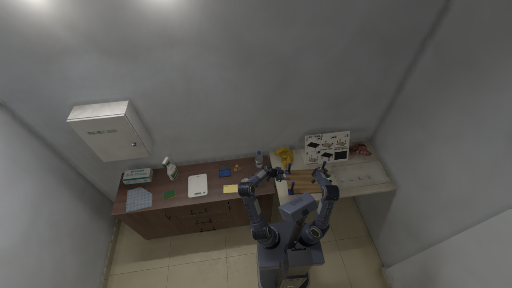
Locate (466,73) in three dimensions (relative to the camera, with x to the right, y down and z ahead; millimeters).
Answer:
(1204, -403, 1321)

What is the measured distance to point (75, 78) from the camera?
1419mm

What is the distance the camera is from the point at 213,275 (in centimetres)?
234.8

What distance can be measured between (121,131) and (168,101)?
381 millimetres

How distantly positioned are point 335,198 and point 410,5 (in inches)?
48.03

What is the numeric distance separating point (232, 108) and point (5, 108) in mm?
1478

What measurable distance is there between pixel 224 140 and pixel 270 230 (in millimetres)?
876

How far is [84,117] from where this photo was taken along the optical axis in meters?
1.496

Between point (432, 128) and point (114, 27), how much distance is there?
6.789 feet

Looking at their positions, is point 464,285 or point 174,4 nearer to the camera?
point 174,4

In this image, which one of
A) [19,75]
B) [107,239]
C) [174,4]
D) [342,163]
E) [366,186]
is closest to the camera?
[174,4]

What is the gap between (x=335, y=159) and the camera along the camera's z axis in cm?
219.7

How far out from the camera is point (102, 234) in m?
2.349

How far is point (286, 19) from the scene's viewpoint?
4.340 ft

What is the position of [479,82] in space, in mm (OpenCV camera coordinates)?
(1217, -335, 1257)

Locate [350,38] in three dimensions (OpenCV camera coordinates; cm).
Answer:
(60.1, -67.2, 147.0)

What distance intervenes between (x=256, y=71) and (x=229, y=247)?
6.237ft

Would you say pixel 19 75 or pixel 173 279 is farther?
pixel 173 279

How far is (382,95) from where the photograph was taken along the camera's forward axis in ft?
6.245

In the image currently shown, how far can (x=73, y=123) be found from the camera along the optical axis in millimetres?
1496

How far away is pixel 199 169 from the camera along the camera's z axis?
2205 millimetres

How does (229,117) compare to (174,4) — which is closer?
(174,4)

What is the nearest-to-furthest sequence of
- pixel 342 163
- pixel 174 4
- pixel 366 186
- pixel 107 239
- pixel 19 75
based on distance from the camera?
1. pixel 174 4
2. pixel 19 75
3. pixel 366 186
4. pixel 342 163
5. pixel 107 239
